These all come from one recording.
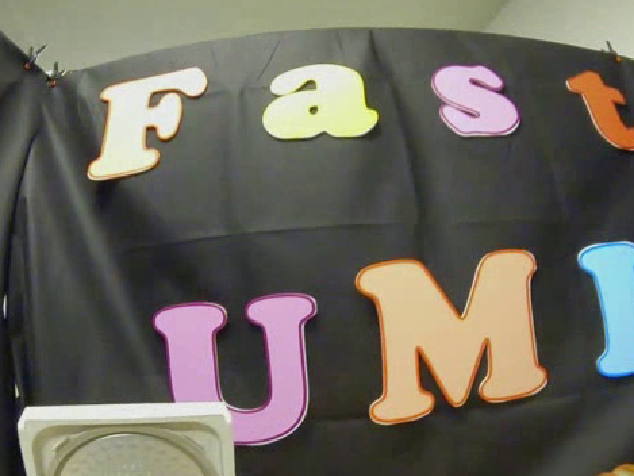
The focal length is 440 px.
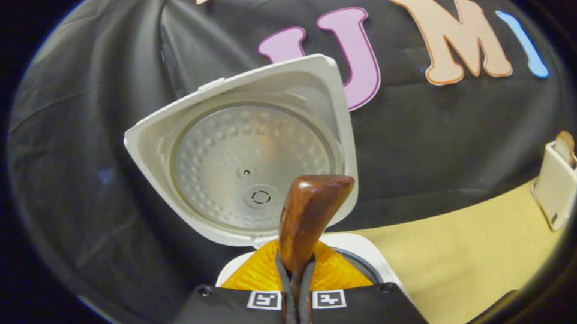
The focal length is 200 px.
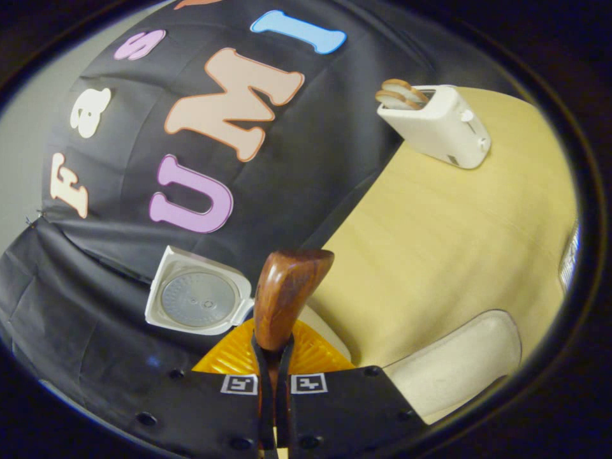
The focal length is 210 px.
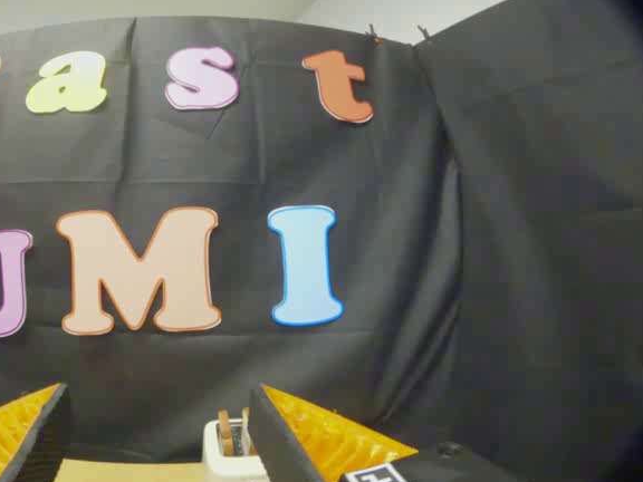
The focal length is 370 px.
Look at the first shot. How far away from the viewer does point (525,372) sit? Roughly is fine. 634 millimeters
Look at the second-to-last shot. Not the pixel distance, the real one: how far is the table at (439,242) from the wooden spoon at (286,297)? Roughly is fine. 366 millimeters
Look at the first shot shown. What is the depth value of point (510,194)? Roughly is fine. 753 millimeters
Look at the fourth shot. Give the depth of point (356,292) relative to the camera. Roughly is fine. 864 millimeters
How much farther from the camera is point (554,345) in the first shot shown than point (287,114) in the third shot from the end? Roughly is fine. 486 millimeters
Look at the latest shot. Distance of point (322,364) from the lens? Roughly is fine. 797 millimeters
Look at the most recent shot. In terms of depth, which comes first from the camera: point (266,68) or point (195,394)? point (195,394)
